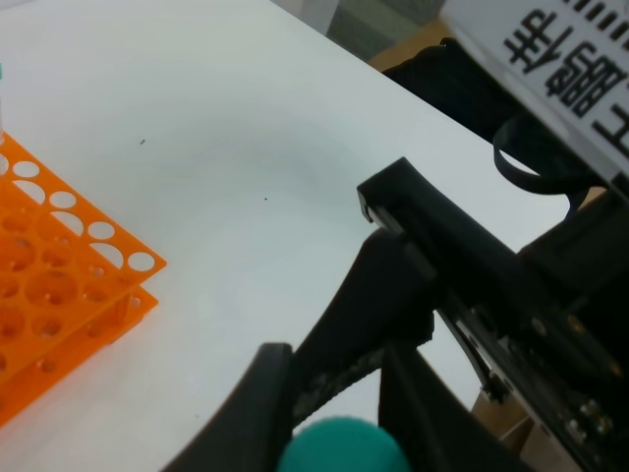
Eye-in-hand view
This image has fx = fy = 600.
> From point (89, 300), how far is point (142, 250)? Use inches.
2.5
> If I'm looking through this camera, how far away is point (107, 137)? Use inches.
20.4
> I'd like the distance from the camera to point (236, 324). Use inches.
16.9
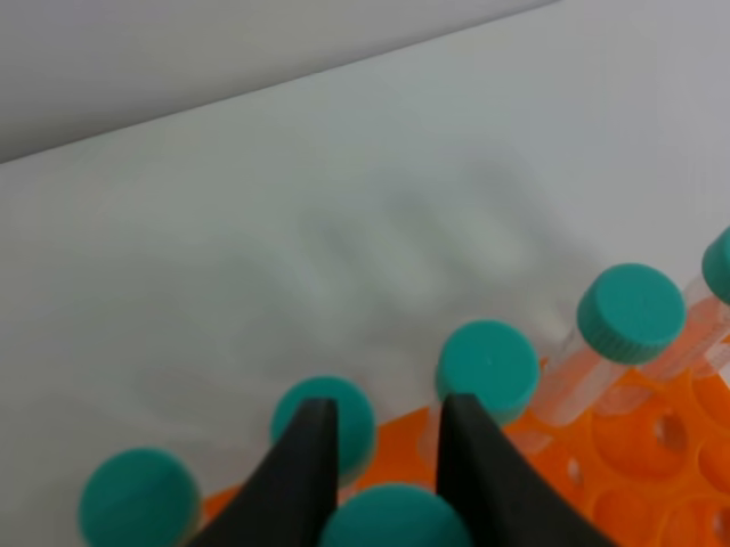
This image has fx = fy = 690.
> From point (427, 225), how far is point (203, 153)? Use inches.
4.9
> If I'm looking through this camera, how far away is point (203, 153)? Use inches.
14.6
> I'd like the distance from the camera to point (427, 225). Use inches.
14.0
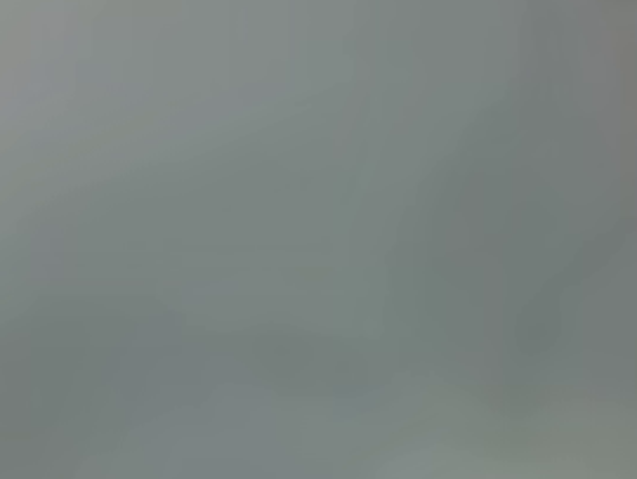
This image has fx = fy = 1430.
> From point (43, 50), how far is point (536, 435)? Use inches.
9.0
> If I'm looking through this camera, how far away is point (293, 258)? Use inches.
16.5
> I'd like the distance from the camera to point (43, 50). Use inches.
19.5
